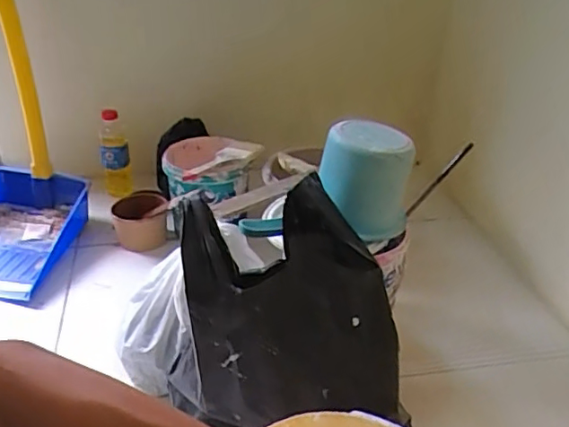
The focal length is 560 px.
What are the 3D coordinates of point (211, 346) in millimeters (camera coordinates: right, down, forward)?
(-76, 138, 581)

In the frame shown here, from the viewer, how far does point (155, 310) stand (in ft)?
2.499

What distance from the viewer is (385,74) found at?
1.253 m

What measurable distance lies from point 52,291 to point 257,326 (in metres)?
0.495

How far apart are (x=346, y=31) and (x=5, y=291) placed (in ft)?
2.512

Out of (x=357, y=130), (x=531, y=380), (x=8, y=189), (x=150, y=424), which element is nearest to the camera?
(x=150, y=424)

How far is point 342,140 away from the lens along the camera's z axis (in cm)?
73.0

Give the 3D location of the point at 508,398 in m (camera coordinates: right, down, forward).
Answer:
(0.316, 0.261, 0.793)

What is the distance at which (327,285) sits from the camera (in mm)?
601

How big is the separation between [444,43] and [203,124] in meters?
0.545

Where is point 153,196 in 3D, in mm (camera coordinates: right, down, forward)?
(-250, -32, 1077)

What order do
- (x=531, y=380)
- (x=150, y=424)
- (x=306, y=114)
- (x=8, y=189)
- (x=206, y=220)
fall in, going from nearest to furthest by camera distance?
(x=150, y=424)
(x=206, y=220)
(x=531, y=380)
(x=8, y=189)
(x=306, y=114)

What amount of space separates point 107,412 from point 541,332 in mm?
794

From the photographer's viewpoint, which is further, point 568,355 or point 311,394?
point 568,355

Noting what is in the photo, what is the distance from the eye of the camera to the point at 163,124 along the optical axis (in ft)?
3.740

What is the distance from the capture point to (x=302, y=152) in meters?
1.097

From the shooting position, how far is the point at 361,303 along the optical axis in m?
0.617

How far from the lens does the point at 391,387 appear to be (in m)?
0.627

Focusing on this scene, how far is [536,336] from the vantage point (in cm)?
89.1

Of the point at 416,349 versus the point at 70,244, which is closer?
the point at 416,349

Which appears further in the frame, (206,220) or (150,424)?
(206,220)

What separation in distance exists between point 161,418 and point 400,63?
1.077 meters

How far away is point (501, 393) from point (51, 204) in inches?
33.91
